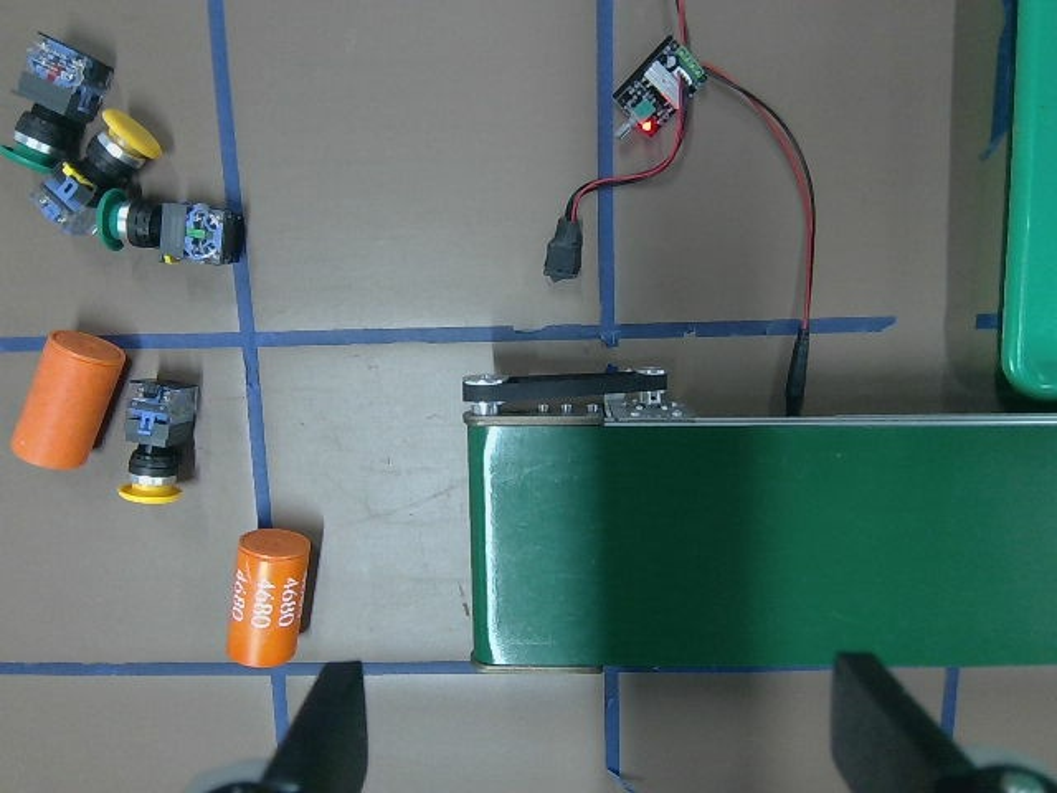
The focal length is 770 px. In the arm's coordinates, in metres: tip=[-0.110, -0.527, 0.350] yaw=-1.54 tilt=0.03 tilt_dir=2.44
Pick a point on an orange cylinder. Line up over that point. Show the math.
Orange cylinder: at (78, 370)
Spot straight below the gripper: (568, 433)
Offset right in the image ~ -0.306 m
Offset up in the image ~ 0.039 m
Image right, in the arm's axes = (cos(yaw), sin(yaw)) = (cos(-1.54), sin(-1.54)) = (0.031, -1.000)
Image up, in the arm's axes = (-sin(yaw), cos(yaw)) = (1.000, 0.031)
Move = offset right * image right + offset up * image up = -0.306 * (0.031, -1.000) + 0.039 * (1.000, 0.031) = (0.030, 0.307) m
Goal = tip + move = (-0.110, -0.527) + (0.030, 0.307) = (-0.080, -0.220) m
Length of the move = sqrt(0.030**2 + 0.307**2) = 0.308 m
Lined up already (within 0.02 m)? 0.308 >= 0.02, so no
